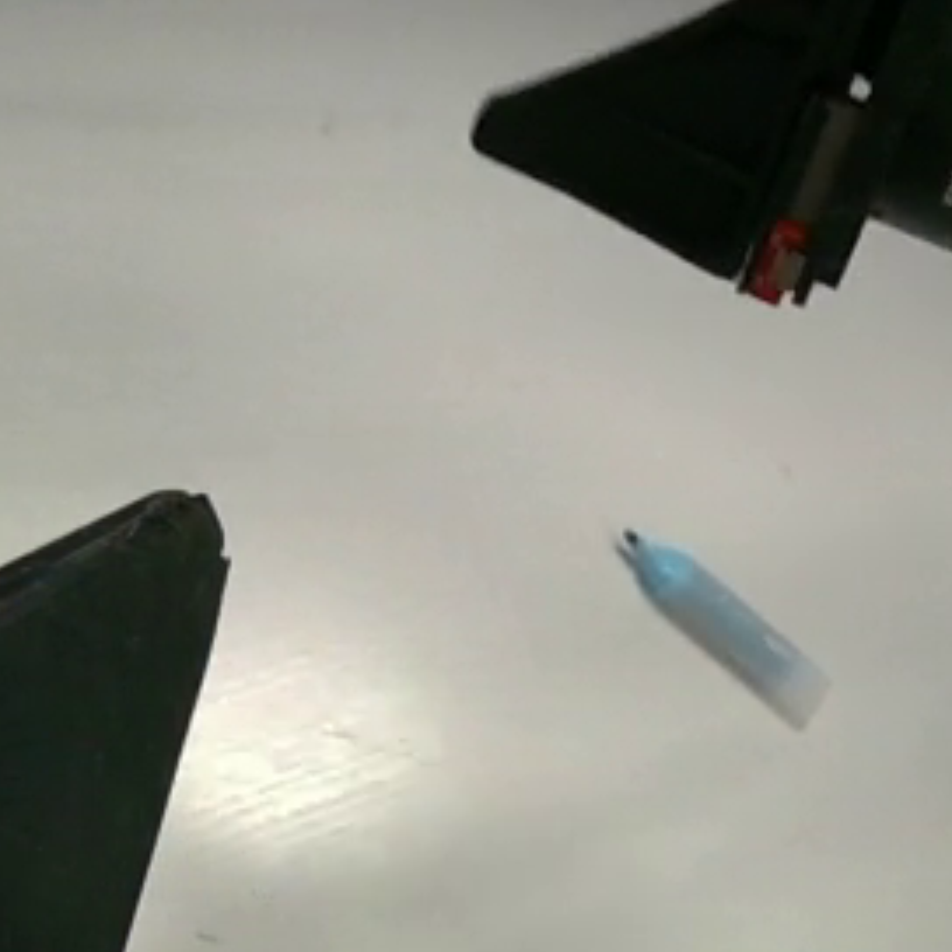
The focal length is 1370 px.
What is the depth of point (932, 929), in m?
0.522
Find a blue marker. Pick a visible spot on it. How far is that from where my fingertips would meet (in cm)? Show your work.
Where the fingertips would meet: pixel (621, 516), depth ≈ 14.9 cm
Blue marker: pixel (677, 582), depth ≈ 55.4 cm
Forward = object depth − fingertip depth = 55.4 − 14.9 = 40.5 cm
Right of the fingertips ≈ 0.7 cm
Down from the fingertips ≈ 7.1 cm
Distance = √(forward² + right² + down²) = √(40.5² + 0.7² + 7.1²) = 41.1 cm
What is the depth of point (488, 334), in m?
0.599
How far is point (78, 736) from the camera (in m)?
0.116
